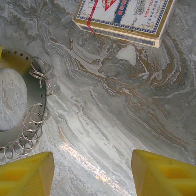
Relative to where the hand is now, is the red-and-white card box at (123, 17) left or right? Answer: For the red-and-white card box at (123, 17), it's right.
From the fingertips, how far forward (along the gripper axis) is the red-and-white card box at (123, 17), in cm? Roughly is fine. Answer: About 9 centimeters along the axis.
